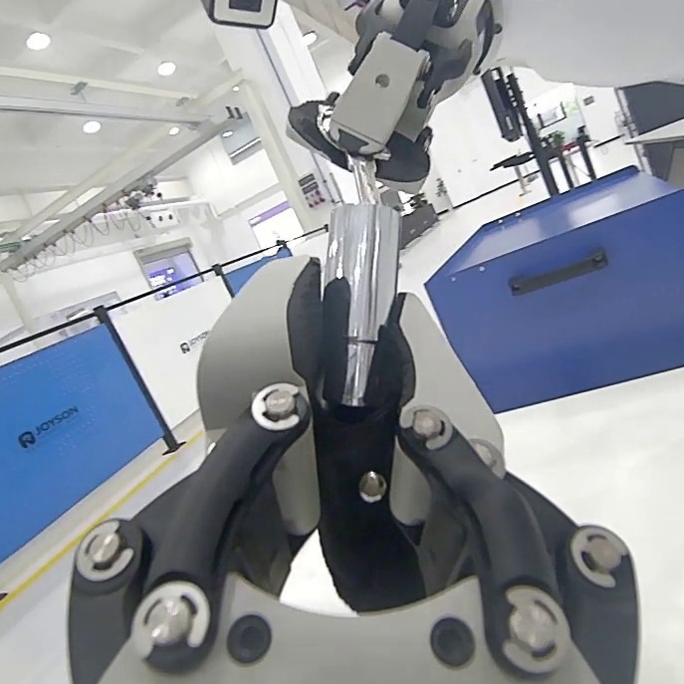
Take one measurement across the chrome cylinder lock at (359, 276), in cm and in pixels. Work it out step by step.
Actual span ≈ 5.3 cm
Endpoints: (354, 405), (363, 201)
Span in the image = √((363 - 354)² + (405 - 201)²) = 204 px
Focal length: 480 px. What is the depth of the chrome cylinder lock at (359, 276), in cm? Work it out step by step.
Distance from the camera = focal length · actual span / span in the image = 480 · 5.3 / 204 = 12.5 cm
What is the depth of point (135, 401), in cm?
375.2
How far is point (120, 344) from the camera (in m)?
3.792
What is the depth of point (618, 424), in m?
0.562
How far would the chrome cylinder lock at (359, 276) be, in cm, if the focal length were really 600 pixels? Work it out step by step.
Distance from the camera = focal length · actual span / span in the image = 600 · 5.3 / 204 = 15.6 cm
